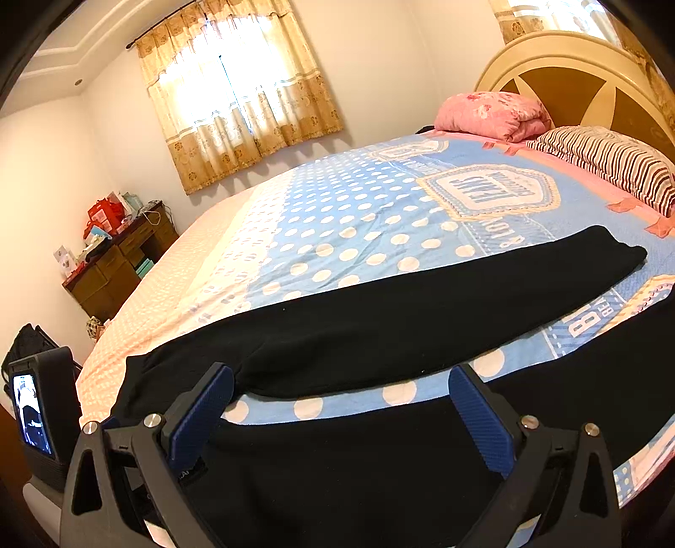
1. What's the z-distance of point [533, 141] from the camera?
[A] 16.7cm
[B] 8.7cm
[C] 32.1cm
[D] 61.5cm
[D] 61.5cm
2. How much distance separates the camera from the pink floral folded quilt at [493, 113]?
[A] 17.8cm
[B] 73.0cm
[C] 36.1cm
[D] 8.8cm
[B] 73.0cm
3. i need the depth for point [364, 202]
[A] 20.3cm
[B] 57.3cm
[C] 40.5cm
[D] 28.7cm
[B] 57.3cm
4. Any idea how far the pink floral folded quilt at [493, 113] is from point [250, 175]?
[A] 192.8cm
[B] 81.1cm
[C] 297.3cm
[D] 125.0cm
[A] 192.8cm
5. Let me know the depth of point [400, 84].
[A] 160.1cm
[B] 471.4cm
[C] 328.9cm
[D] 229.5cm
[A] 160.1cm
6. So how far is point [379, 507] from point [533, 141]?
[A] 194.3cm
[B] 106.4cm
[B] 106.4cm
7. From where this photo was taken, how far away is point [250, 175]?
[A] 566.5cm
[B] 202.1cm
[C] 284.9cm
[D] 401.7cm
[B] 202.1cm
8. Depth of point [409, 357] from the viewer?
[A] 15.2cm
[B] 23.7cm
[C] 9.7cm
[B] 23.7cm
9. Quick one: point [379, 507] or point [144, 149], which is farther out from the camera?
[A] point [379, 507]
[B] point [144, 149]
[B] point [144, 149]
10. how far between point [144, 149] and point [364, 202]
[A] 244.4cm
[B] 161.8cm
[A] 244.4cm
